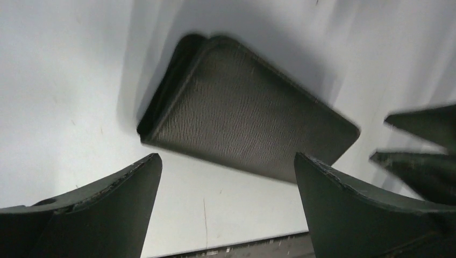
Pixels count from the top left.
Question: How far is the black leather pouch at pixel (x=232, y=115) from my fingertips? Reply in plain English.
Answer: Distance from the fingertips to the black leather pouch at pixel (x=232, y=115): 5.0 cm.

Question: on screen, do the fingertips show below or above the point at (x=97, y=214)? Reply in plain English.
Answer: The fingertips appear above the point at (x=97, y=214) in the 2D image.

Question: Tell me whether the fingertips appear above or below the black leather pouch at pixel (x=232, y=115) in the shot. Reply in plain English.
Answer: The fingertips appear below the black leather pouch at pixel (x=232, y=115) in the shot.

